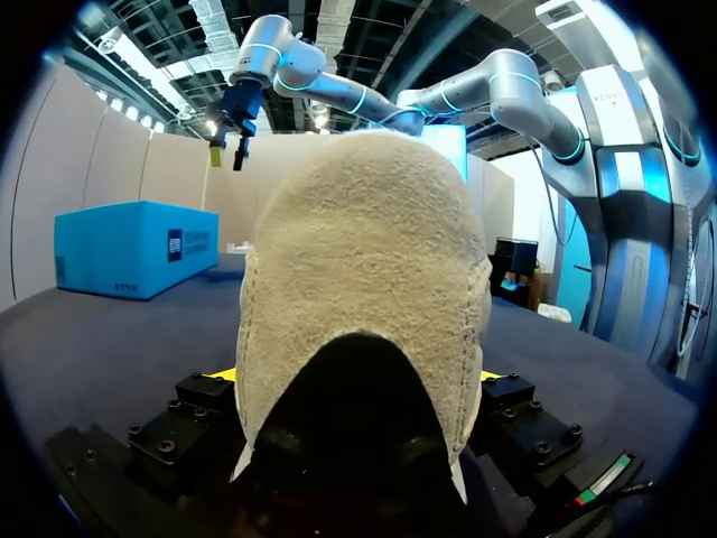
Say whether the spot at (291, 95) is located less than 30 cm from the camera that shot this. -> No.
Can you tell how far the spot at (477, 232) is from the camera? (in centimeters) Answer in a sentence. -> Seen from the camera, the spot at (477, 232) lies at a depth of 6.2 cm.
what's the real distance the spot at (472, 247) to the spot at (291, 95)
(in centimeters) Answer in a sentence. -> A string stretched from the spot at (472, 247) to the spot at (291, 95) would measure 65.3 cm.
